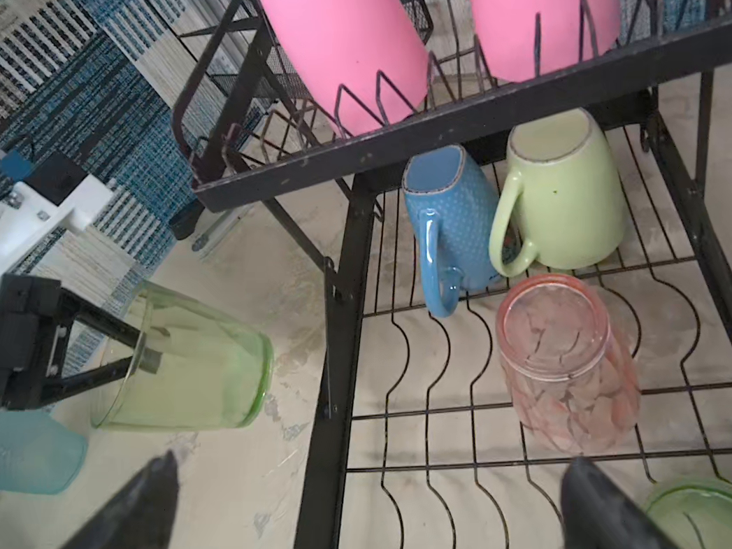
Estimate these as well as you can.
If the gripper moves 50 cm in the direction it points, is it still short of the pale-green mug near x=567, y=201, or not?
no
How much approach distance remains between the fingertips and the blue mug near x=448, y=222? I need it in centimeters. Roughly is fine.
26 cm
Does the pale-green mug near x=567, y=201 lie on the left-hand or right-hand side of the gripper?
right
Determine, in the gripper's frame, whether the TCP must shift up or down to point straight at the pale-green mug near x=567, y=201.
down
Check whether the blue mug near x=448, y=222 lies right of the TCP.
yes
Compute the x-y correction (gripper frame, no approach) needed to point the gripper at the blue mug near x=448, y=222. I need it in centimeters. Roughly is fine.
right: 6 cm, down: 7 cm
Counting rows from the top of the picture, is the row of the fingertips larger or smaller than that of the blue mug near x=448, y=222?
larger
